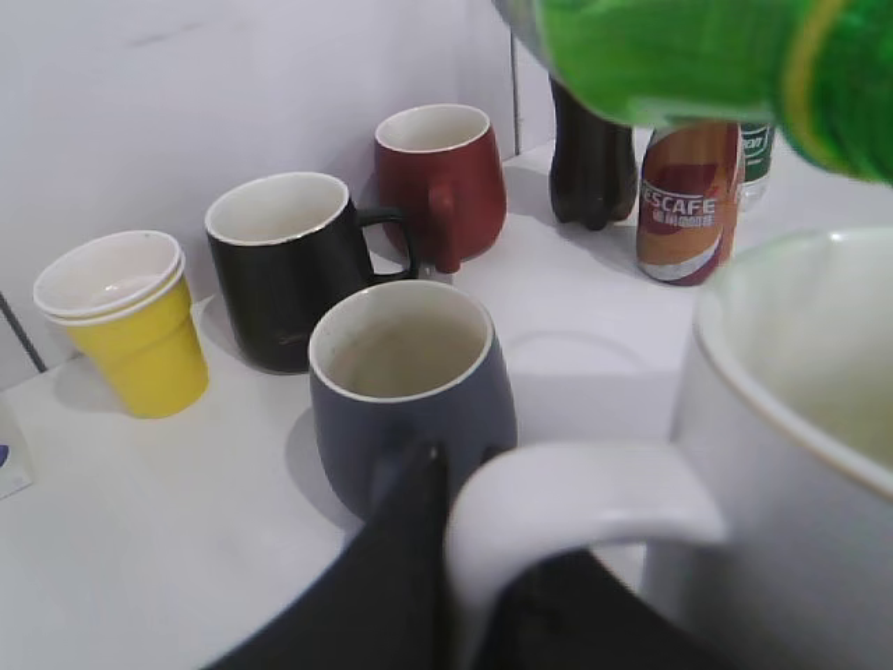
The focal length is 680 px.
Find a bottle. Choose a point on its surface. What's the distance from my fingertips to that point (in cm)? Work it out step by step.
Where the fingertips would meet: at (459, 492), depth ≈ 12.0 cm
Bottle: at (593, 177), depth ≈ 47.7 cm
Forward = object depth - fingertip depth = 47.7 - 12.0 = 35.7 cm
Right of the fingertips ≈ 10.0 cm
Down from the fingertips ≈ -12.5 cm
Total distance = √(forward² + right² + down²) = √(35.7² + 10.0² + (-12.5)²) = 39.1 cm
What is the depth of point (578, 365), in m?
0.390
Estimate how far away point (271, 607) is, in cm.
28.8
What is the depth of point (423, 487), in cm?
9.9
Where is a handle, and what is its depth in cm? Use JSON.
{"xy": [377, 215], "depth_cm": 40.5}
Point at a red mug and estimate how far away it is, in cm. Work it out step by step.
Position in the image: (438, 168)
Opposite edges: (381, 199), (502, 177)
Apparent size = √((502 - 381)² + (199 - 177)²) = 123 px
True size ≈ 8.5 cm
Distance = focal length × true size / apparent size = 680 × 8.5 / 123 = 47.0 cm
